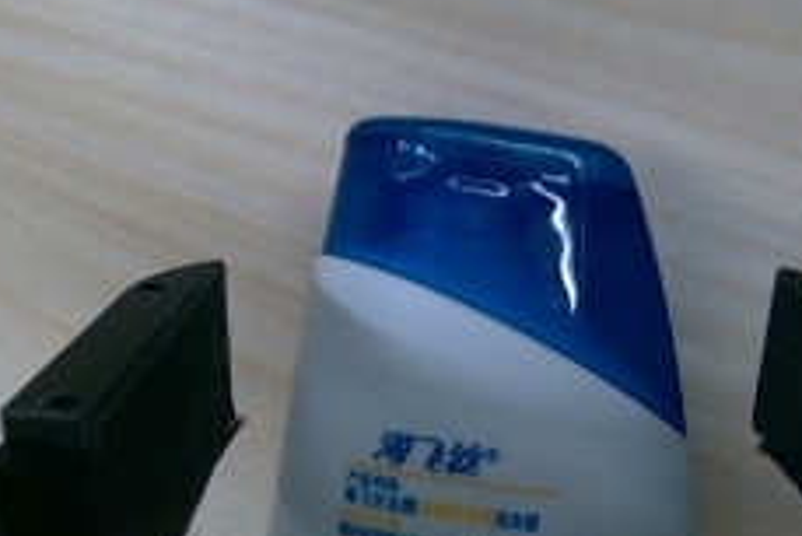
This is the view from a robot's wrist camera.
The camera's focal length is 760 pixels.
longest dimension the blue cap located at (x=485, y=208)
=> 48 mm
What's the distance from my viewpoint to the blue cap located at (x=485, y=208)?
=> 98 mm
